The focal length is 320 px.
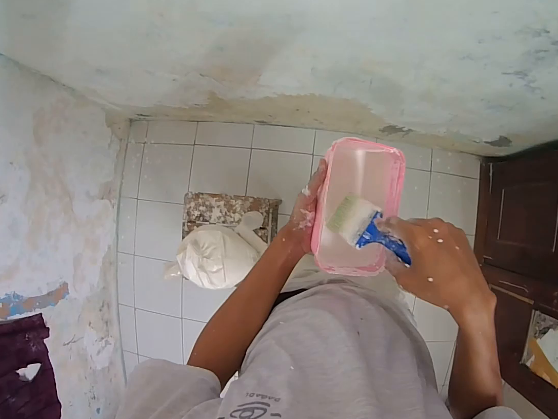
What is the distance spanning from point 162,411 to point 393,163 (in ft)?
1.447

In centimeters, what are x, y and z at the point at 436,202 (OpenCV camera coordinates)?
(80.1, -3.8, 146.9)

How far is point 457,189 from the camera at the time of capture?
1.443 metres

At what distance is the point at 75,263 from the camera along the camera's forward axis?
123.1cm

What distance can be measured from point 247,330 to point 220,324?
4.1 cm

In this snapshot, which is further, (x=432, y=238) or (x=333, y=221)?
(x=333, y=221)

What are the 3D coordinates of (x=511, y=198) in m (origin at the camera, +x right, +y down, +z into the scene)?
(1.040, -0.057, 1.145)

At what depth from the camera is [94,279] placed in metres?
1.384

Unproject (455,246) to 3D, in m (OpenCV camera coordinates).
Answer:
(0.182, 0.039, 0.290)

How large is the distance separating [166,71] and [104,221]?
902 millimetres

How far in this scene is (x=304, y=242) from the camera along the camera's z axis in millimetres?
484

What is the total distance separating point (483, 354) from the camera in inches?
10.98

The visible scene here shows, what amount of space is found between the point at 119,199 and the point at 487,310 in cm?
170.7

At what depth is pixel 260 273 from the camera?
470 millimetres

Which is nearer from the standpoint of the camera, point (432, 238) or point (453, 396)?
point (432, 238)

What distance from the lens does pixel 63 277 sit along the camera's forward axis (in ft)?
3.682

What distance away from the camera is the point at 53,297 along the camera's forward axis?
1048mm

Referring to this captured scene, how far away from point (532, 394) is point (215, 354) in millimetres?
1184

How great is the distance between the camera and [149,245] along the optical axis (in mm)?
1554

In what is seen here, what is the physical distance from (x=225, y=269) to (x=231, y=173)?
0.666 metres
